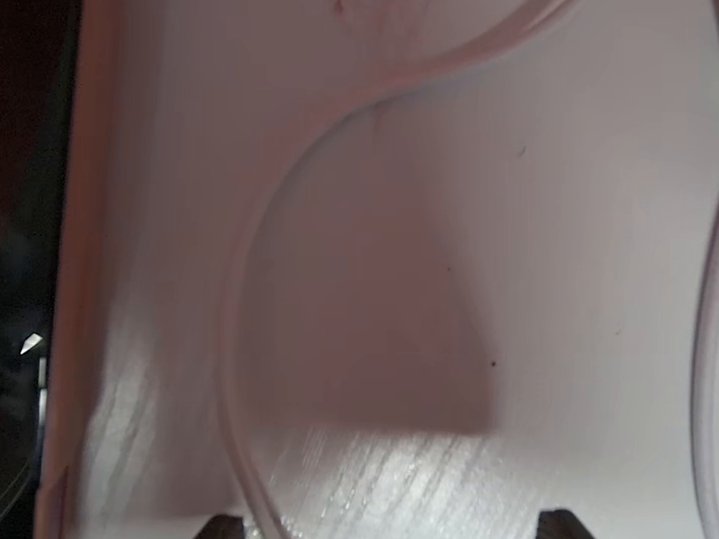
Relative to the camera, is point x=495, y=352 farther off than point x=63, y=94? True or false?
true

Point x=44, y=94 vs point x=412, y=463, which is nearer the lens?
point x=44, y=94

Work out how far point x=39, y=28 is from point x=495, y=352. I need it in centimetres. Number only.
9.8

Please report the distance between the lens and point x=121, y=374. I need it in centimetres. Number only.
9.9

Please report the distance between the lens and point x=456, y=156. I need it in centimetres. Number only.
9.7

